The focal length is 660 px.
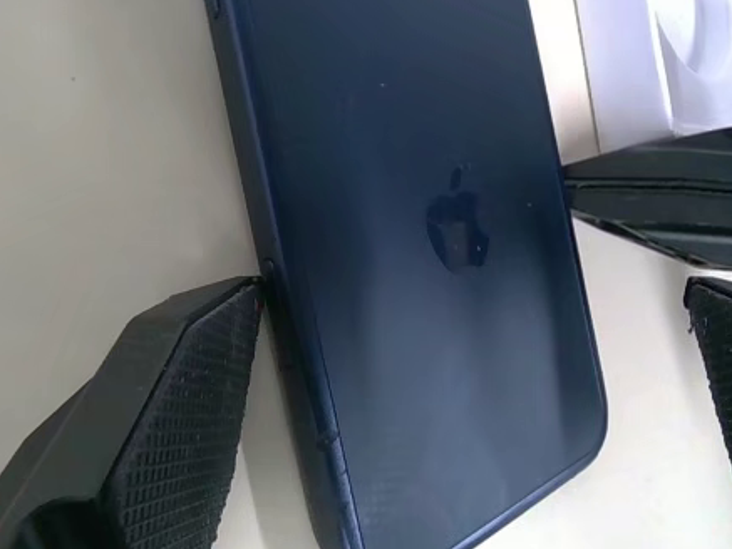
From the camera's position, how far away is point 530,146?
132 millimetres

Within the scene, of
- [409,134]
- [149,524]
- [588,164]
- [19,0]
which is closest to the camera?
[149,524]

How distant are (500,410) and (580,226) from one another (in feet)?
0.18

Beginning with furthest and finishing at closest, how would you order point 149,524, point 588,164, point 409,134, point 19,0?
point 588,164 > point 409,134 > point 19,0 > point 149,524

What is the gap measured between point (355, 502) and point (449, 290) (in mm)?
38

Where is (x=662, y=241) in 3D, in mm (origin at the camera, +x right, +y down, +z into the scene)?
(64, -7, 138)

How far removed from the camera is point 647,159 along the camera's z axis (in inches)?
5.51

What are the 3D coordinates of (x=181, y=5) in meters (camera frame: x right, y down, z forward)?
(-0.027, -0.040, 0.098)

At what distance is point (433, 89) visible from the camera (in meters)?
0.12

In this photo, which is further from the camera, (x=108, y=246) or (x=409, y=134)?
(x=409, y=134)

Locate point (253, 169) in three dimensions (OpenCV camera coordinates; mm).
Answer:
(-16, -15, 97)

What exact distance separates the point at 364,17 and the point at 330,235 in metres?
0.04

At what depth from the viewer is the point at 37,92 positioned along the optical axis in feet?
0.29

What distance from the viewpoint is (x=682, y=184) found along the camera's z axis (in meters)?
0.14

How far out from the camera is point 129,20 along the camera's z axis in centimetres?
9.4

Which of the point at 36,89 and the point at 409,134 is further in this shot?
the point at 409,134

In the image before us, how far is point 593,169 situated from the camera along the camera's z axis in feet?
0.47

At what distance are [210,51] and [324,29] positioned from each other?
18 millimetres

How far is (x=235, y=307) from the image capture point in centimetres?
9.1

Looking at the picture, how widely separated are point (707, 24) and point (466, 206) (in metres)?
0.14

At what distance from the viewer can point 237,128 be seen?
0.323 ft

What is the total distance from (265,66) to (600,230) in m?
0.09
